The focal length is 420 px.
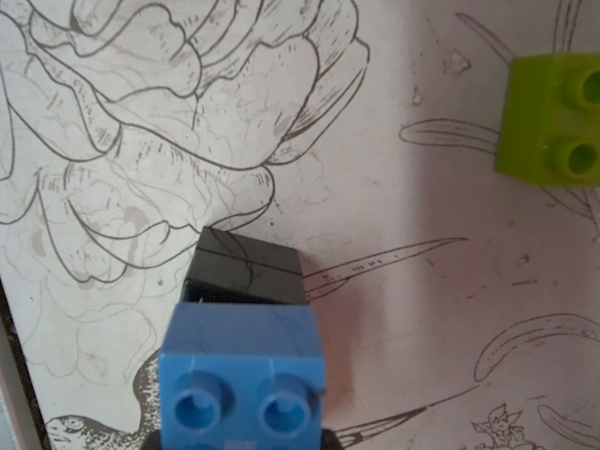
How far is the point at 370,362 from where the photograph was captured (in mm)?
156

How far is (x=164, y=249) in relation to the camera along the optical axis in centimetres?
13.6

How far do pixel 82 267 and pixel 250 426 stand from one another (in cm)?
8.7

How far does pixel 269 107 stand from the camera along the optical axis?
0.13 meters

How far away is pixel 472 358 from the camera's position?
15.9cm

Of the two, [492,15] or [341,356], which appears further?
[341,356]

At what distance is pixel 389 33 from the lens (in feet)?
0.41

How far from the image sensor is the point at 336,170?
0.14 metres

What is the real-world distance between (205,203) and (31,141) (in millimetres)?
58

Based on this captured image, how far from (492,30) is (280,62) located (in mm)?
61

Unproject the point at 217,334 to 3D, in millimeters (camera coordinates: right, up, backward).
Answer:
(-17, -20, -83)

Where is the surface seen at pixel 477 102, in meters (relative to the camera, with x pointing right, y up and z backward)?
(0.051, 0.034, -0.133)

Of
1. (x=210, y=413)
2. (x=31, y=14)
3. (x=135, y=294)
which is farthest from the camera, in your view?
(x=135, y=294)

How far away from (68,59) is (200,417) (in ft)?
0.33

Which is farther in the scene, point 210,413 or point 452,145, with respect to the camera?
point 452,145

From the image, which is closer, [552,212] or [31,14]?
[31,14]

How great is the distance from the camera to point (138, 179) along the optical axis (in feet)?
0.42

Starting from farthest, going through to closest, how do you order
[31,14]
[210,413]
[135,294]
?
1. [135,294]
2. [31,14]
3. [210,413]

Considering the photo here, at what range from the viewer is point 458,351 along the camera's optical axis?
15.8cm

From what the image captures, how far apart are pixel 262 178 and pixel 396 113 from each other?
1.73 inches

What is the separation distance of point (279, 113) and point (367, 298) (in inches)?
2.56

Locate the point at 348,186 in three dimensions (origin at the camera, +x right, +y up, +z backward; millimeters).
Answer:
(14, 11, -136)

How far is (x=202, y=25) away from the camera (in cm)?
11.8
